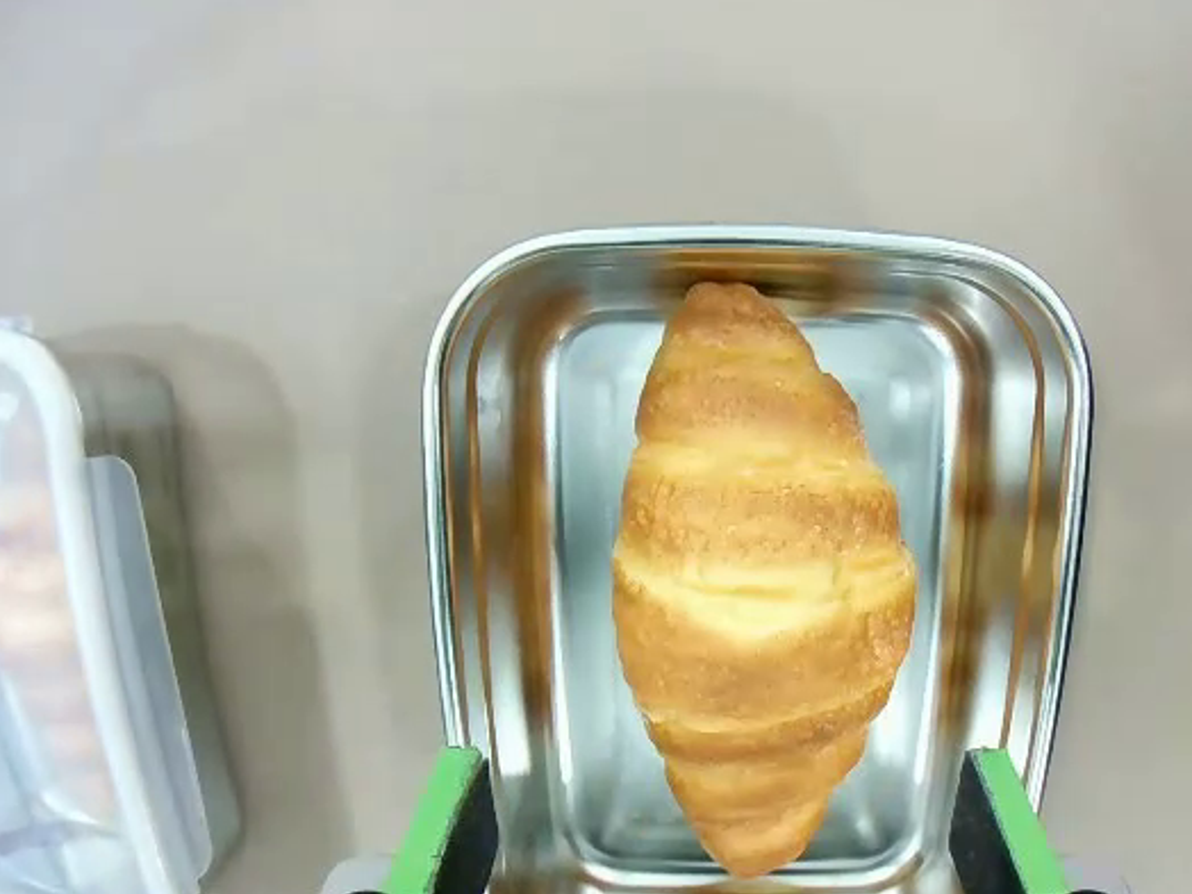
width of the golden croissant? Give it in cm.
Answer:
6.4 cm
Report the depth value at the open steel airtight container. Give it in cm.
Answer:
17.1 cm
